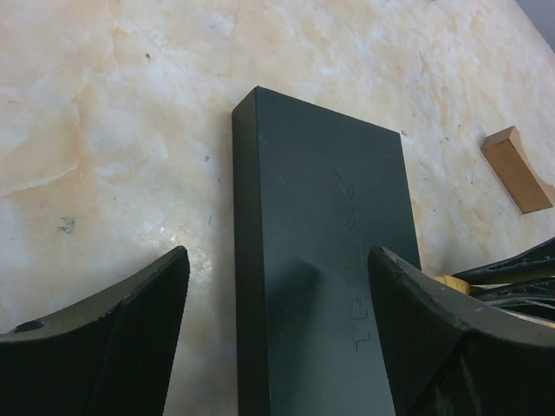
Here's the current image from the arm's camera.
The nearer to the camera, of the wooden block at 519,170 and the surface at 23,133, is the surface at 23,133.
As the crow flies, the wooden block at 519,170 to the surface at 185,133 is 290 mm.
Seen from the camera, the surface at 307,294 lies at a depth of 156 mm.
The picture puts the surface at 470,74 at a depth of 361 mm.
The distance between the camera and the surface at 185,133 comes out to 174 mm.
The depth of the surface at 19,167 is 134 mm.
